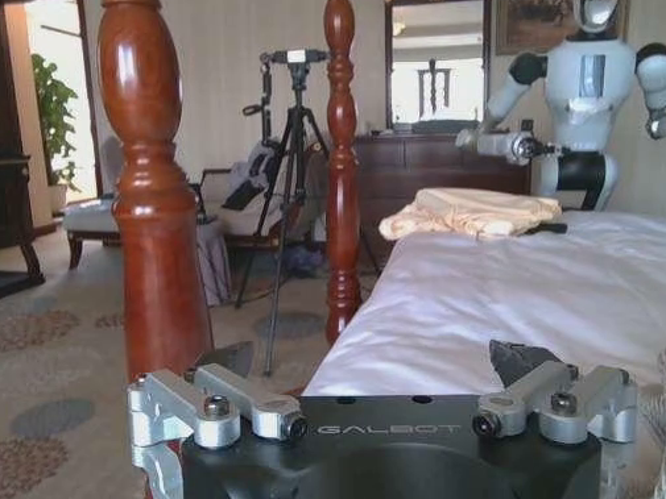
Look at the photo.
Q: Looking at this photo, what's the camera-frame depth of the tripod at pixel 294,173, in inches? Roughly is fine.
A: Roughly 97 in.
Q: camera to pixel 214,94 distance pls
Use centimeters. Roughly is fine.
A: Roughly 390 cm.
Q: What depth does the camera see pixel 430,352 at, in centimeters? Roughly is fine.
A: Roughly 64 cm.
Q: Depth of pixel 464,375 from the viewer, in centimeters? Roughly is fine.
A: Roughly 58 cm.
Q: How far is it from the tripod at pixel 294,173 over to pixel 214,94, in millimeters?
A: Roughly 1795 mm.
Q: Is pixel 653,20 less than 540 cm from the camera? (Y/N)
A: Y.
